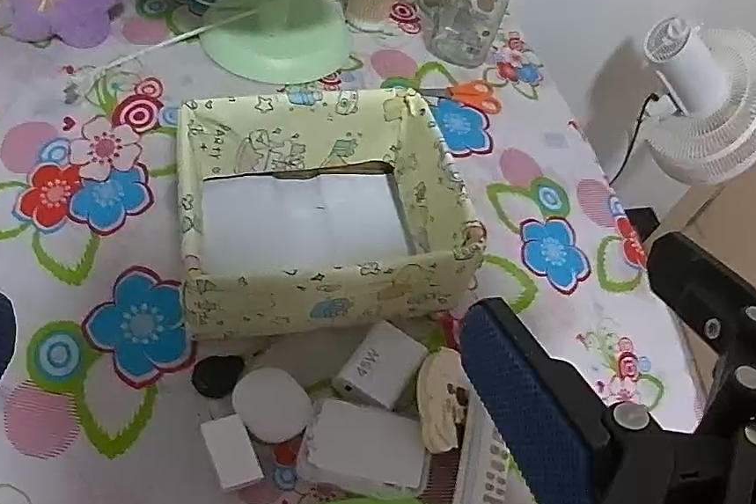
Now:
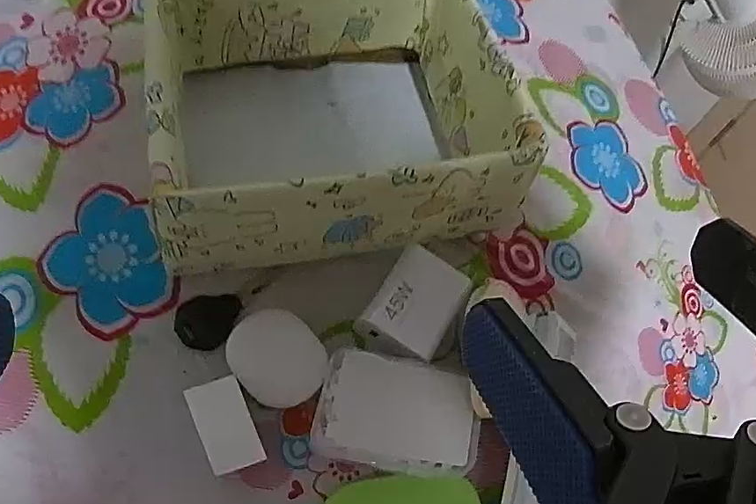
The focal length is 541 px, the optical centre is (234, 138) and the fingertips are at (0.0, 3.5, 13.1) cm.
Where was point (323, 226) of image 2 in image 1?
[309, 305]
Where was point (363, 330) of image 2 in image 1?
[339, 385]
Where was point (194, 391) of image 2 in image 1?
[208, 425]
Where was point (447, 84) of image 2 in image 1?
[414, 193]
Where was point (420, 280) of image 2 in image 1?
[385, 347]
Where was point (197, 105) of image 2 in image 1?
[213, 205]
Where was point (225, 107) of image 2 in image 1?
[235, 208]
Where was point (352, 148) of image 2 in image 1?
[335, 243]
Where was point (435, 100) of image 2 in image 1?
[405, 205]
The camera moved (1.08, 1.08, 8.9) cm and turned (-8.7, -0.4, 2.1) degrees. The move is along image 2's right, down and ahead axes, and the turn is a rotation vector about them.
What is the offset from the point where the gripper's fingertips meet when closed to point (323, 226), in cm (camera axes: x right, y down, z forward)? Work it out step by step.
In image 1: (309, 305)
Lens distortion: too large to triangulate
Estimated depth ≈ 25.7 cm
Right of the camera = (x - centre x) * depth / focal length = (323 - 234) * 25.7 / 541 = 4.2 cm
Down from the camera = (y - centre y) * depth / focal length = (226 - 138) * 25.7 / 541 = 4.2 cm
From the fingertips = (right, down, depth) - fingertips = (4.2, 4.2, 25.7) - (0.0, 3.5, 13.1) = (4.2, 0.7, 12.6) cm
Between the fingers? no
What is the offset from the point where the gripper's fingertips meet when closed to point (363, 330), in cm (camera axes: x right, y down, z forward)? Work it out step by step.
In image 1: (339, 385)
Lens distortion: too large to triangulate
Estimated depth ≈ 27.7 cm
Right of the camera ≈ 7.0 cm
Down from the camera ≈ 10.5 cm
From the fingertips = (right, down, depth) - fingertips = (7.0, 10.5, 27.7) - (0.0, 3.5, 13.1) = (7.0, 7.0, 14.6) cm
Between the fingers? no
